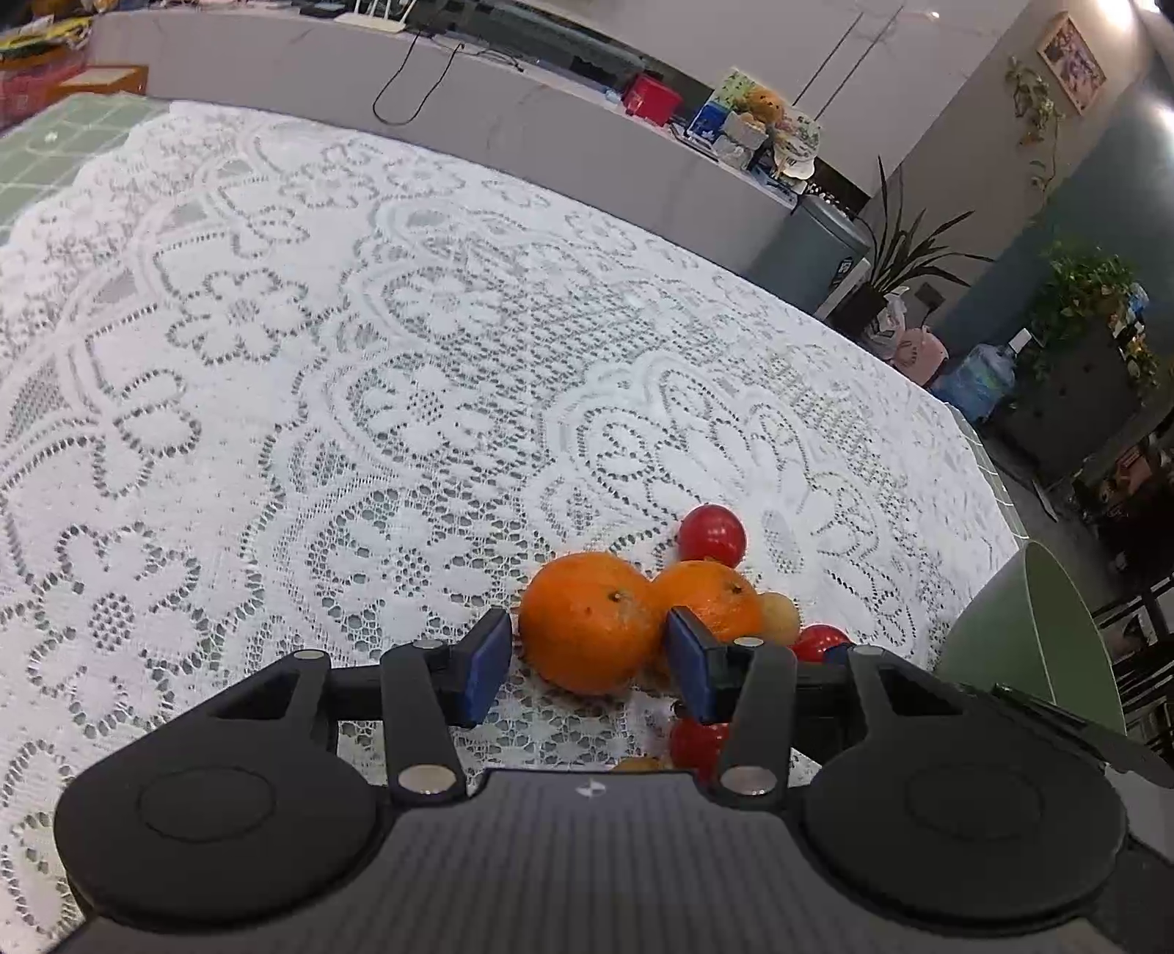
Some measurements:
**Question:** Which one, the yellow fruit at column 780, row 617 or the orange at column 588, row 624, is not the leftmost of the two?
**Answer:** the yellow fruit

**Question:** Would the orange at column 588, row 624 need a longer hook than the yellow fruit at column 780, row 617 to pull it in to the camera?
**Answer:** no

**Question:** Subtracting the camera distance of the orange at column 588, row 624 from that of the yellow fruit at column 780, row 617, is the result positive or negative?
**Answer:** positive

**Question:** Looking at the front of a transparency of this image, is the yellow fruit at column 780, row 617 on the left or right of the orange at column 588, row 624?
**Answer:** right

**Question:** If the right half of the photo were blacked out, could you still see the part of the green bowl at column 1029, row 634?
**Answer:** no

